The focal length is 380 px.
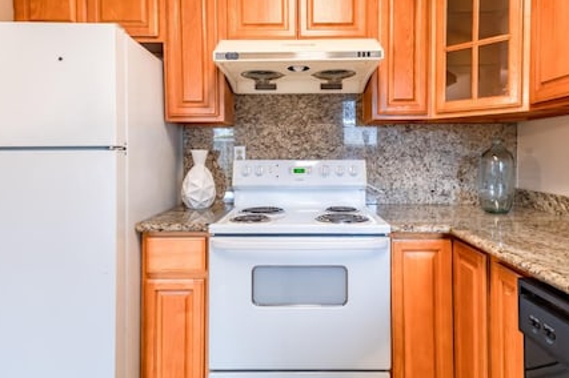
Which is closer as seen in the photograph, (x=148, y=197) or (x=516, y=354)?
(x=516, y=354)

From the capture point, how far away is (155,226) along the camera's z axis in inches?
65.4

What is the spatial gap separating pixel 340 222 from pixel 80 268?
40.5 inches

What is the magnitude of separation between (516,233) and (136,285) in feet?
5.07

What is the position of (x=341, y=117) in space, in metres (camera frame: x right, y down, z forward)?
(0.34, -0.43, 2.20)

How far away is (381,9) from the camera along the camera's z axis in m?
1.81

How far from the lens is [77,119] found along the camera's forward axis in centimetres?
142

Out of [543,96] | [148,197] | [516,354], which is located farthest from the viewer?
[148,197]

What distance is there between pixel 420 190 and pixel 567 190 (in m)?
0.71

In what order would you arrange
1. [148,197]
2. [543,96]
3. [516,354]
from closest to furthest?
[516,354], [543,96], [148,197]

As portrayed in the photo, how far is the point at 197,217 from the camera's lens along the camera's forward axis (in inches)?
72.6

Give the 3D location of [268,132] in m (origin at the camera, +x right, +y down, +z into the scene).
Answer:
(-0.09, -0.34, 2.21)

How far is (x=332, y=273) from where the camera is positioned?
1627mm

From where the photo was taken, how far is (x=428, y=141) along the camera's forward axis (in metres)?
2.20

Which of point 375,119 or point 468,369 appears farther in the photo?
point 375,119

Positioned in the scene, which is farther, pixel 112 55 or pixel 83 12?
pixel 83 12

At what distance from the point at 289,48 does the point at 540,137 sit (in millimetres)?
1434

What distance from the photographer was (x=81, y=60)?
4.59ft

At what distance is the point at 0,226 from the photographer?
4.77 ft

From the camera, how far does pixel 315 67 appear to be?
1710mm

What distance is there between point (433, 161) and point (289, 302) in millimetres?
1212

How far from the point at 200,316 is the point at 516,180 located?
1885 mm

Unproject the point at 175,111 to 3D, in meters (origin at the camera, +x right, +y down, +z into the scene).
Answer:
(-0.55, -0.40, 1.92)
